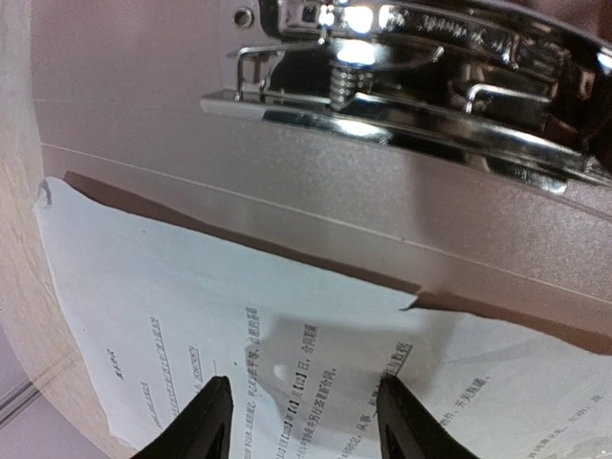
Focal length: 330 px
### how far between the spot at (168, 328) and the spot at (159, 101)
Answer in cm.
It comes to 8.1cm.

### how far between the spot at (91, 385) and the spot at (180, 97)
Answer in cm.
It comes to 23.8cm.

### how far between the spot at (93, 436) and the spot at (171, 135)
Answer in cm.
It comes to 44.8cm.

### Estimate how far from the lens the spot at (192, 348) is. Answer in cm.
Roughly 11.2cm.

